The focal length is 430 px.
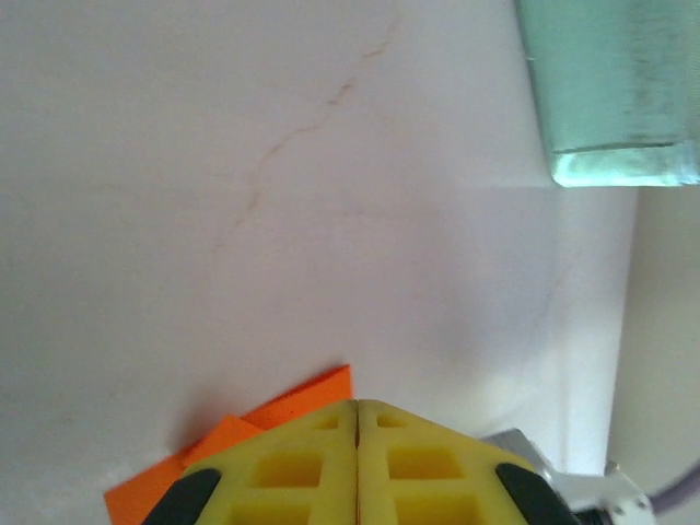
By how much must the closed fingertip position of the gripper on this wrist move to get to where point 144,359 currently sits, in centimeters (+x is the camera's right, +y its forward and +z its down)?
(-6.3, 3.5, -0.6)

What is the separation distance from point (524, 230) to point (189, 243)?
24.6 centimetres

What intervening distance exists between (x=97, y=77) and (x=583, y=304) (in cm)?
44.5

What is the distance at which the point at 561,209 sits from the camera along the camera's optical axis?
35.5 cm

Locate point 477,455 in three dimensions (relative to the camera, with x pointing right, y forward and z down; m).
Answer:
(0.020, 0.067, 0.030)

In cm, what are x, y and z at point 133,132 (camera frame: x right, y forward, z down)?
(-6.0, 11.9, -3.6)

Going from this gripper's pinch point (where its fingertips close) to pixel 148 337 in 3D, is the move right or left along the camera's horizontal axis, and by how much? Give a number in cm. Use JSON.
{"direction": "left", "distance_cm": 6.2}

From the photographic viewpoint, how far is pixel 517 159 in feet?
0.942

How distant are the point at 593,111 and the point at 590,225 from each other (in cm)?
16.9

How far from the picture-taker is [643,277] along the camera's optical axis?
589 mm

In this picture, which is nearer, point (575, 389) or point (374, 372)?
point (374, 372)

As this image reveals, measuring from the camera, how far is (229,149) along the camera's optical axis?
0.457ft

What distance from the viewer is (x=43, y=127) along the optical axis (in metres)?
0.104

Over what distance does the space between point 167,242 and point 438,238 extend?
144 millimetres

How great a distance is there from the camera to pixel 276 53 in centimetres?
14.8

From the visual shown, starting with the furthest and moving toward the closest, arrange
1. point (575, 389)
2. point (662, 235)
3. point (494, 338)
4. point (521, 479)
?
point (662, 235), point (575, 389), point (494, 338), point (521, 479)

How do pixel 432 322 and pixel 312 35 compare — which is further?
pixel 432 322

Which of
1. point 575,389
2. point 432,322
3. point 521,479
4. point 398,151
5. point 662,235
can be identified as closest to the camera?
point 521,479

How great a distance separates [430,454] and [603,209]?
0.451m

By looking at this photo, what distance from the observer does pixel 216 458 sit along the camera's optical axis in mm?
67

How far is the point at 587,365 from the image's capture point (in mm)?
465

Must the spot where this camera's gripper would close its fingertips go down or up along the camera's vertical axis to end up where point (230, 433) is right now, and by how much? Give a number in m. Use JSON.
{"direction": "down", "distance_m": 0.024}

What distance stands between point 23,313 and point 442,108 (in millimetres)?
195

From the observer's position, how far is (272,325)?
16.0 centimetres

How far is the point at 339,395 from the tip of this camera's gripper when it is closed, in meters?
0.096

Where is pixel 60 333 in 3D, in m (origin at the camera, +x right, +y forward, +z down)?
(-0.076, 0.112, 0.019)

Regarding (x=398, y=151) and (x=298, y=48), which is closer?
(x=298, y=48)
